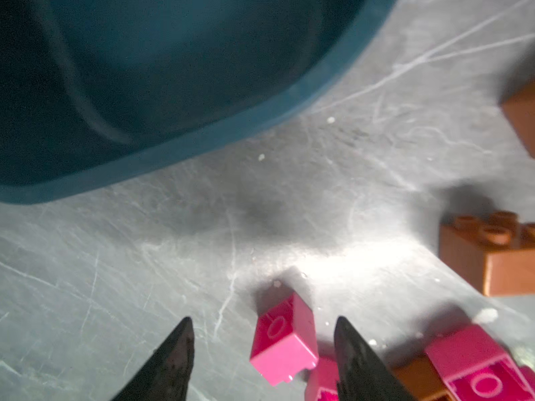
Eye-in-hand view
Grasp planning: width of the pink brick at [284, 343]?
Roughly 4.0 cm.

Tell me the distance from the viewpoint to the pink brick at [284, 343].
Roughly 11.1 cm.

